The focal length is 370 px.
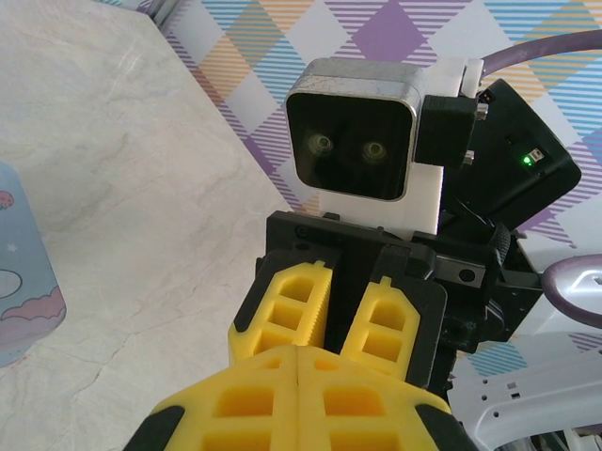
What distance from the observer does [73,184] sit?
0.378 metres

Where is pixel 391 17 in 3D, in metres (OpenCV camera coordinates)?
(0.154, -0.336, 0.588)

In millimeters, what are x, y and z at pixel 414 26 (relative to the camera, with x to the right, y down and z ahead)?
(188, -317, 580)

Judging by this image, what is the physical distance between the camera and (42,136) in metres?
0.381

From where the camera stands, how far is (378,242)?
14.3 centimetres

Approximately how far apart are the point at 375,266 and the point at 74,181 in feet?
1.192

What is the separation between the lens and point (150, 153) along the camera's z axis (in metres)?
0.487

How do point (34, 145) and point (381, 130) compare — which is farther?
point (34, 145)

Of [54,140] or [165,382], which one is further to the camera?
[54,140]

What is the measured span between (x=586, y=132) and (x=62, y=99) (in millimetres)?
710

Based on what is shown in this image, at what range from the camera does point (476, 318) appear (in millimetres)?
150

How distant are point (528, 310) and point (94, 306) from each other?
34.1cm

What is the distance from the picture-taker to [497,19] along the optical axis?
536 mm

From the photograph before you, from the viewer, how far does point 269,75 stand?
0.697 metres

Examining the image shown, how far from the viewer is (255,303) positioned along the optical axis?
124mm

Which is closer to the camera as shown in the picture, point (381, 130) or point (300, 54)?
point (381, 130)

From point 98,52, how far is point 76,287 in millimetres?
366

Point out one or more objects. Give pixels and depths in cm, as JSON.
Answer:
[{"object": "tin", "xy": [21, 282], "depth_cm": 22.7}]
